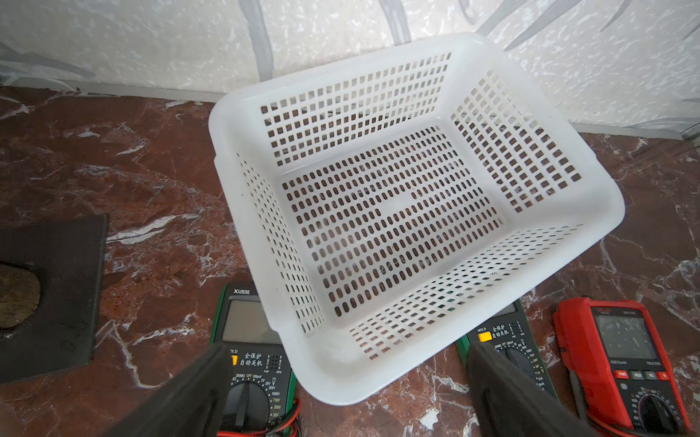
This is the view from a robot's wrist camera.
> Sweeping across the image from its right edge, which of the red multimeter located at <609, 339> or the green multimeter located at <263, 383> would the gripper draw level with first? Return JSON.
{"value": "the red multimeter"}
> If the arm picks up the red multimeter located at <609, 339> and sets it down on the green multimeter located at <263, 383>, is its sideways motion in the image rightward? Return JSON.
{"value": "no"}
